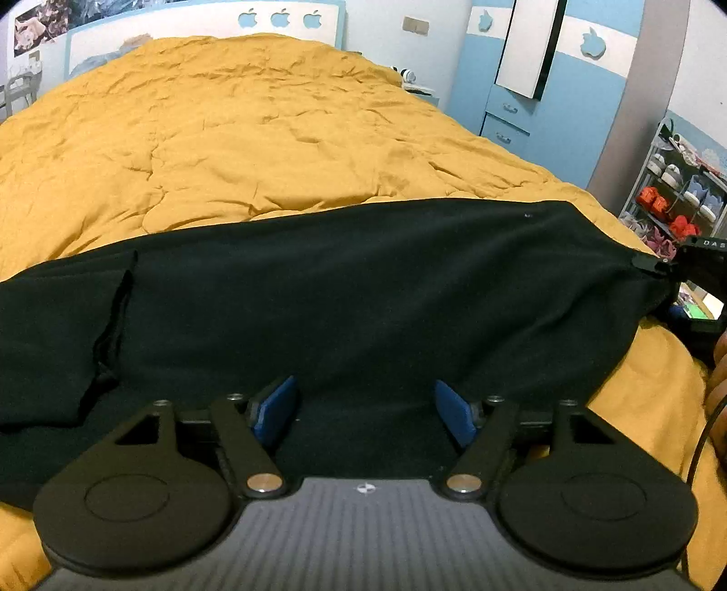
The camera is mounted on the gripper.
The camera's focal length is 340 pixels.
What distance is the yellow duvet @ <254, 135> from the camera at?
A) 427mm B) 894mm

A

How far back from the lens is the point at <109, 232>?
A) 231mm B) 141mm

A

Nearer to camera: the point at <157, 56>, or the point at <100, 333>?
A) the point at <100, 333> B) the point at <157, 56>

A

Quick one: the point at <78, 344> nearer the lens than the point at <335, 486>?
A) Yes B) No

B

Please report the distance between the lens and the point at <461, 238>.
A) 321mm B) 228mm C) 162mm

B

